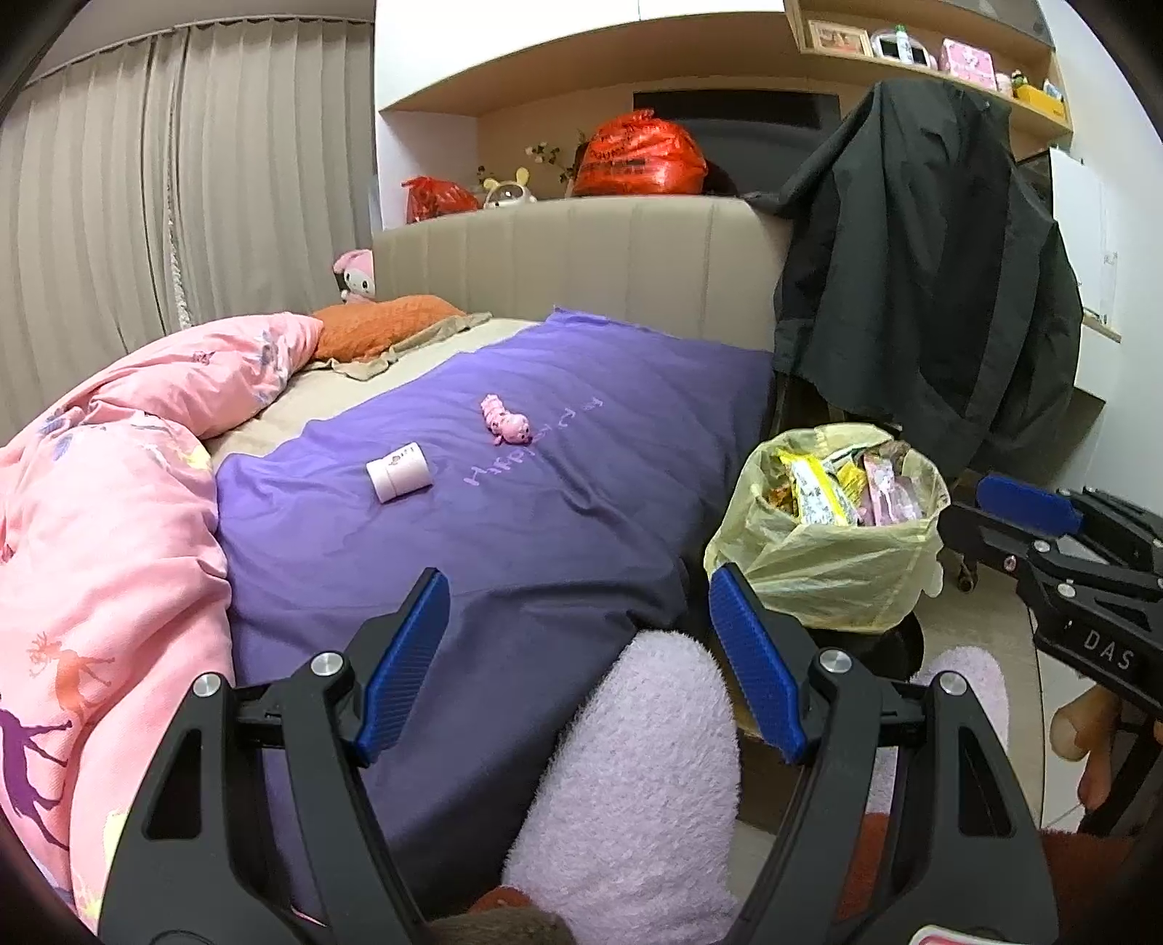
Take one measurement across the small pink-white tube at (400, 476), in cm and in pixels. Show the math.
Physical size ≈ 5.3 cm
Edges: (391, 452), (408, 495)
Apparent size = √((408 − 391)² + (495 − 452)²) = 46 px
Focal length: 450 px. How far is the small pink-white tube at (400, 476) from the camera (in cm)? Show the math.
Depth = focal length × physical size / apparent size = 450 × 5.3 / 46 = 51.8 cm
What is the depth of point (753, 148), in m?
1.087
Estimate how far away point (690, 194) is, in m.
0.955
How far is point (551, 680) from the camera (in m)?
0.277
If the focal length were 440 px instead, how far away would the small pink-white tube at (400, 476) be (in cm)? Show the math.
Depth = focal length × physical size / apparent size = 440 × 5.3 / 46 = 50.7 cm
